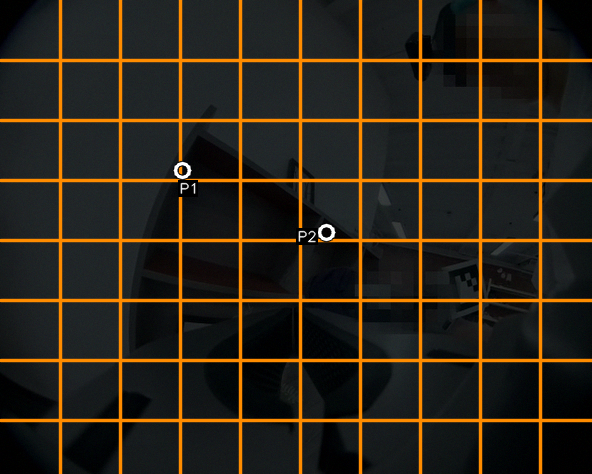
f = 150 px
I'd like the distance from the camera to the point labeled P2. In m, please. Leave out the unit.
0.539

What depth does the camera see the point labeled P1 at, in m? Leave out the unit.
0.208

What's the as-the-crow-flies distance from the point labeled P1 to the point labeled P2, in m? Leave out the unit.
0.461

